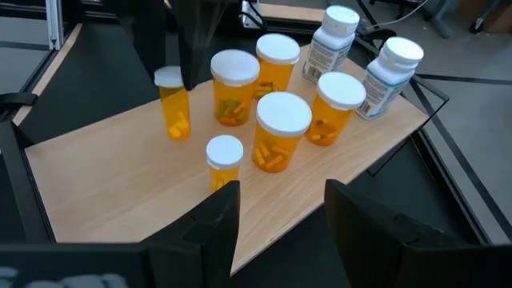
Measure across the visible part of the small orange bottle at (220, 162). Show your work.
True span: about 2.4 cm
Opposite edges: (208, 164), (241, 160)
Span in pixels = sqrt((241 - 208)^2 + (164 - 160)^2) = 33 px
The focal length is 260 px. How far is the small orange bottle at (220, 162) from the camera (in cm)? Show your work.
Depth = focal length * true span / span in pixels = 260 * 2.4 / 33 = 18.9 cm
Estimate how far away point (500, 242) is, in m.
1.304
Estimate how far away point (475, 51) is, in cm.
244.4
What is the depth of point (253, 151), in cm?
25.3
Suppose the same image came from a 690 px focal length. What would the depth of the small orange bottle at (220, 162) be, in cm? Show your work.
Depth = focal length * true span / span in pixels = 690 * 2.4 / 33 = 50.2 cm
